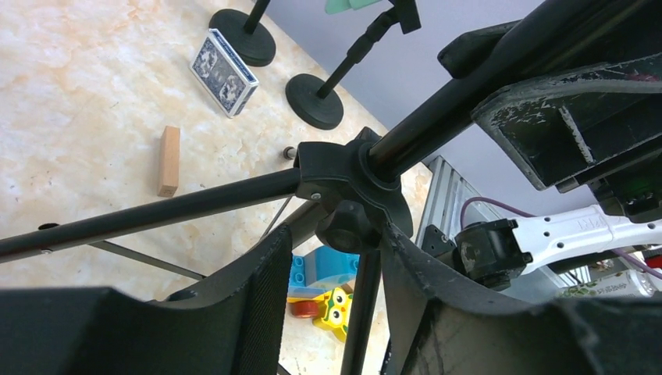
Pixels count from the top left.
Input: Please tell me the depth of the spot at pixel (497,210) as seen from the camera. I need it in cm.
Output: 76.9 cm
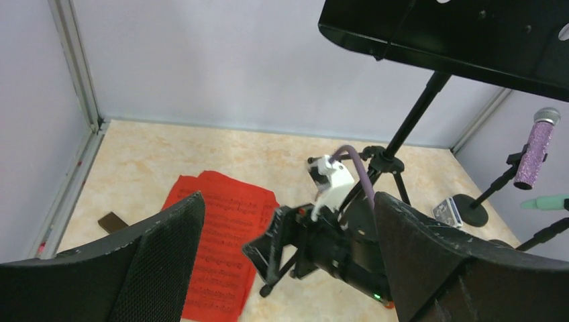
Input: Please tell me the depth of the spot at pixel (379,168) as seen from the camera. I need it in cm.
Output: 49.2 cm
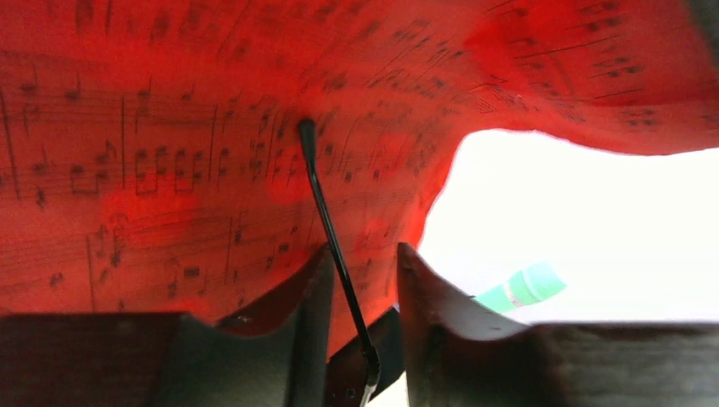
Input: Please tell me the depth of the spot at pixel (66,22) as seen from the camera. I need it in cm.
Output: 6.7 cm
